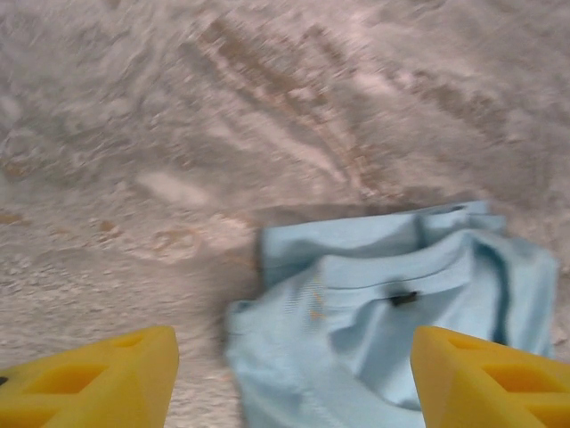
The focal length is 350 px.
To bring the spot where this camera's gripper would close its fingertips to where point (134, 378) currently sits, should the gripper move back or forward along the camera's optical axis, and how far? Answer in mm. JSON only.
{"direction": "back", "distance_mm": 22}

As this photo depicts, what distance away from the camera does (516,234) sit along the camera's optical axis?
0.295 metres

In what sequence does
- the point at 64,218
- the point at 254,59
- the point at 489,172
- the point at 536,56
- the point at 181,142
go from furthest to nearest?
the point at 536,56
the point at 489,172
the point at 254,59
the point at 181,142
the point at 64,218

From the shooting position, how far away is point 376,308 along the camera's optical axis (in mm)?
196

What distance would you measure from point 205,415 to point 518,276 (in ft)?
0.710

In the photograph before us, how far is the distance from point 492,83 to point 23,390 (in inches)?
14.56

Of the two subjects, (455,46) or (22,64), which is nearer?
(22,64)

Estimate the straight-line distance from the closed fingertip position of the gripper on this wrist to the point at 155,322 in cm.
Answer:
8.7

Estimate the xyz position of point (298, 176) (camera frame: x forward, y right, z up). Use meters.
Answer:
(0.200, 0.005, 0.022)

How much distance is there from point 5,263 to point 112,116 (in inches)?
2.89

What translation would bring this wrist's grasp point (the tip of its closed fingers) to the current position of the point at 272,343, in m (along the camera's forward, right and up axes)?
(0.063, -0.009, -0.023)

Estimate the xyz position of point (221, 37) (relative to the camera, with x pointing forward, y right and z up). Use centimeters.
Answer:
(18.8, -3.7, 9.6)

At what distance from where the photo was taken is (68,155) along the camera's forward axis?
0.146 m

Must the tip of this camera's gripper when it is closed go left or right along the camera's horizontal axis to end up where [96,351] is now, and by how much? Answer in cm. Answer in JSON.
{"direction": "left", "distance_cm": 4.3}

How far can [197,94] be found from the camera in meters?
0.177

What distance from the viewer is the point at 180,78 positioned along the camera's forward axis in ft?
0.572

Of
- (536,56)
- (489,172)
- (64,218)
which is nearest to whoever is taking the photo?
(64,218)

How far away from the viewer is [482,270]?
22.6 centimetres

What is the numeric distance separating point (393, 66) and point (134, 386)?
0.252 meters

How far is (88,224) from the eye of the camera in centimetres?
14.7

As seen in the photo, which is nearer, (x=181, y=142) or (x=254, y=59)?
(x=181, y=142)

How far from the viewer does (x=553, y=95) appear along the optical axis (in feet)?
1.185

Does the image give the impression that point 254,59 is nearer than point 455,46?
Yes

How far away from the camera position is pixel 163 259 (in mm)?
159

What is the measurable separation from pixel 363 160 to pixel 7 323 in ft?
0.641

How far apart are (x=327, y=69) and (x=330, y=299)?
14.1 centimetres

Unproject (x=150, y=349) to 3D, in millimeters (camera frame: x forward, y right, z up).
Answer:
(79, -31, -30)
